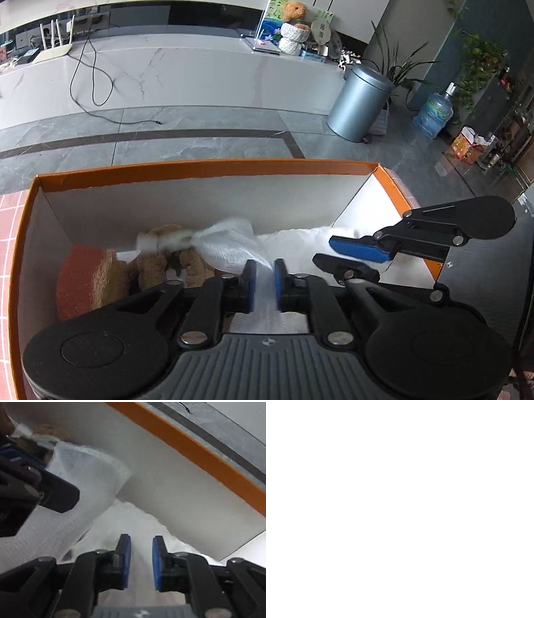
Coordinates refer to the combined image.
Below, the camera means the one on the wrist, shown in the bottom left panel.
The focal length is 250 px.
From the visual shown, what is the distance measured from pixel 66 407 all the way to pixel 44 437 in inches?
1.29

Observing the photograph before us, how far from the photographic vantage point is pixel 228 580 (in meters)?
0.087

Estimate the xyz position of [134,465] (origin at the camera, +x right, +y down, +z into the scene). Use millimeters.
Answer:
(1, -35, 202)

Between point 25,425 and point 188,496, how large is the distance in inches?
7.16

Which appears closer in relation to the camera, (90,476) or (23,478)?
(23,478)

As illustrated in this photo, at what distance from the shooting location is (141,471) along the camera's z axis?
0.203 metres

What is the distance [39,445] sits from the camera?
0.661ft

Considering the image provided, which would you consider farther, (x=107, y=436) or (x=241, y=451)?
(x=241, y=451)

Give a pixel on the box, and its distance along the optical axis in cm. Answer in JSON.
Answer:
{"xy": [148, 421], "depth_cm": 16.8}

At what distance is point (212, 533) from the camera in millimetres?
211

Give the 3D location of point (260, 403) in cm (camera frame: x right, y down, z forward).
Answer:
(56.3, -45.7, 96.0)

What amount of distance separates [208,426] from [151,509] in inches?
36.84

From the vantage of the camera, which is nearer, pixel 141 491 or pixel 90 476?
pixel 90 476

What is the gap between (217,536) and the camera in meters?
0.211

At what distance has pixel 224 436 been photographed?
3.371 feet

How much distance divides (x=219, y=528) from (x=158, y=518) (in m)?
0.056

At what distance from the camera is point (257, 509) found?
169 millimetres

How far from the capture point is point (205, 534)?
0.216m
